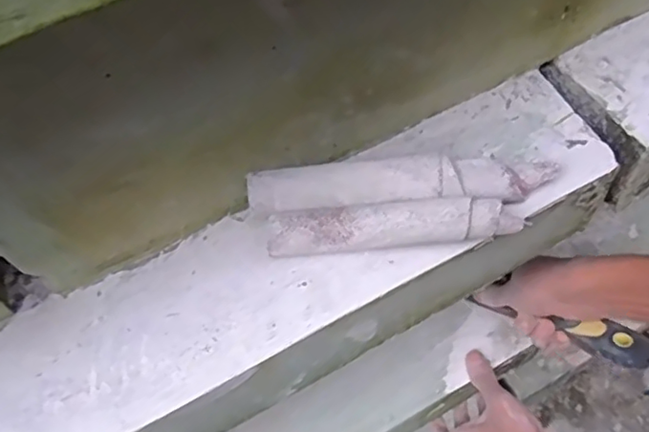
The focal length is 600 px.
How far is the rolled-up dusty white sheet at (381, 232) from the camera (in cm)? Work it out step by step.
Edges: (268, 243), (523, 220)
Physical size ≈ 13.4 cm
Size in pixels = √((523 - 268)² + (243 - 220)²) = 256 px
Depth = focal length × physical size / size in pixels = 600 × 13.4 / 256 = 31.4 cm
